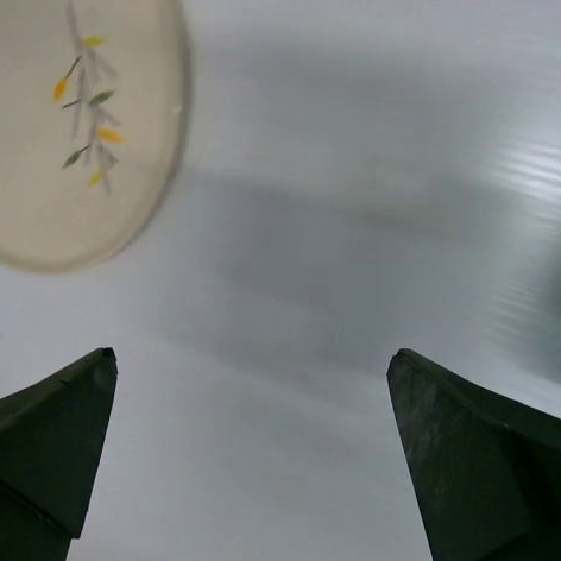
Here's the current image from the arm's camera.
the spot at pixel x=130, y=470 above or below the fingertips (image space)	below
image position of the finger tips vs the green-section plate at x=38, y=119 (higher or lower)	lower
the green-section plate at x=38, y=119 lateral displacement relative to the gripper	11.8 cm left
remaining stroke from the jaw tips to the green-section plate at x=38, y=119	16.0 cm
